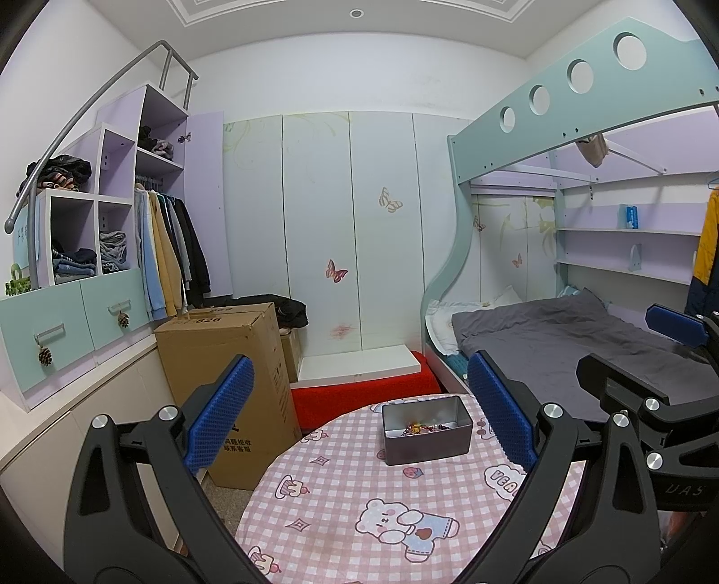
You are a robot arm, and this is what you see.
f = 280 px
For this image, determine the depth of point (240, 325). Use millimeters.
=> About 823 millimeters.
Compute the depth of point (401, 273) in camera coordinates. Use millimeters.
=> About 1599 millimeters.
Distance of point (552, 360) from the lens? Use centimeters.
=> About 92.3 centimeters.
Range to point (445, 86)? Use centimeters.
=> About 148.9 centimeters.
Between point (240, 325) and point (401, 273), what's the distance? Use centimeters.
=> About 100.6 centimeters.
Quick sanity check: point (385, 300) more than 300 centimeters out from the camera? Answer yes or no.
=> No.
